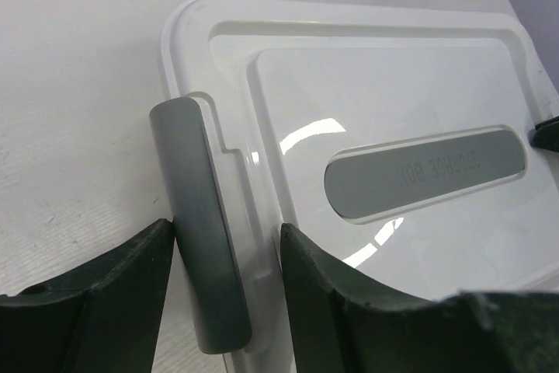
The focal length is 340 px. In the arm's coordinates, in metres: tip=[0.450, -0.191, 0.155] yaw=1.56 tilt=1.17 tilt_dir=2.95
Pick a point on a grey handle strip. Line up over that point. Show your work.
Grey handle strip: pixel (202, 225)
Going straight down, the gripper lands at: (225, 228)
Error right in the image ≈ -0.014 m
Error up in the image ≈ -0.001 m
Image right, in the arm's axes = (cos(yaw), sin(yaw)) = (cos(1.56), sin(1.56)) = (0.011, 1.000)
Image up, in the arm's axes = (-sin(yaw), cos(yaw)) = (-1.000, 0.011)
Move = error right × image right + error up × image up = -0.014 × (0.011, 1.000) + (-0.001) × (-1.000, 0.011) = (0.001, -0.014) m
Target = tip + move = (0.450, -0.191) + (0.001, -0.014) = (0.451, -0.205) m
Distance to move = √(0.001² + (-0.014)²) = 0.014 m
Already lined up (within 0.02 m)? 0.014 < 0.02, so yes
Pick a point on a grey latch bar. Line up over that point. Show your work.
Grey latch bar: pixel (182, 155)
Going straight down, the gripper lands at: (225, 228)
Error right in the image ≈ -0.024 m
Error up in the image ≈ 0.026 m
Image right, in the arm's axes = (cos(yaw), sin(yaw)) = (cos(1.56), sin(1.56)) = (0.011, 1.000)
Image up, in the arm's axes = (-sin(yaw), cos(yaw)) = (-1.000, 0.011)
Move = error right × image right + error up × image up = -0.024 × (0.011, 1.000) + 0.026 × (-1.000, 0.011) = (-0.026, -0.024) m
Target = tip + move = (0.450, -0.191) + (-0.026, -0.024) = (0.424, -0.215) m
Distance to move = √((-0.026)² + (-0.024)²) = 0.035 m
Already lined up (within 0.02 m)? 0.035 ≥ 0.02, so no
